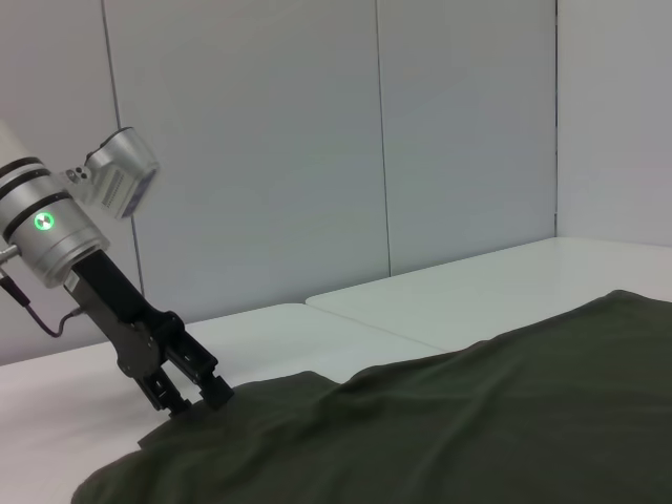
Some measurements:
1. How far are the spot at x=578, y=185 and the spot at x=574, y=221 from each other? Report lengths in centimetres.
6.7 centimetres or so.
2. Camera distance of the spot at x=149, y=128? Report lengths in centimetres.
Depth: 78.0 centimetres.
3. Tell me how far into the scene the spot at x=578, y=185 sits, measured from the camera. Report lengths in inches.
About 45.5 inches from the camera.
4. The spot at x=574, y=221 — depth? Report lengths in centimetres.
Roughly 117.9 centimetres.
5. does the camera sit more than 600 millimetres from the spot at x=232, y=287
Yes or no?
yes
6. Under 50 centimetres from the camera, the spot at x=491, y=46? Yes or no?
no
